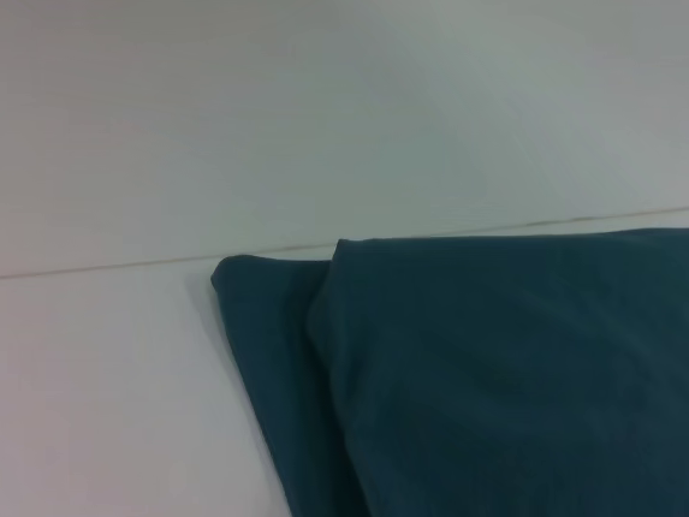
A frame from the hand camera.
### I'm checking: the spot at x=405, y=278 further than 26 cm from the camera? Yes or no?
Yes.

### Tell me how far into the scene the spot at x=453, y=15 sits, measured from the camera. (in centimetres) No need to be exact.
Around 67 cm.

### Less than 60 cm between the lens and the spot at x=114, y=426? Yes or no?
Yes.

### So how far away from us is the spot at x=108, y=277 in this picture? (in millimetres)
Around 312 mm.

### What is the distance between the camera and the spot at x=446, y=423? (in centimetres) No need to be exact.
27 cm or so.

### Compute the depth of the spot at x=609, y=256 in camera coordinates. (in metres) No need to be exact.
I'd estimate 0.38 m.

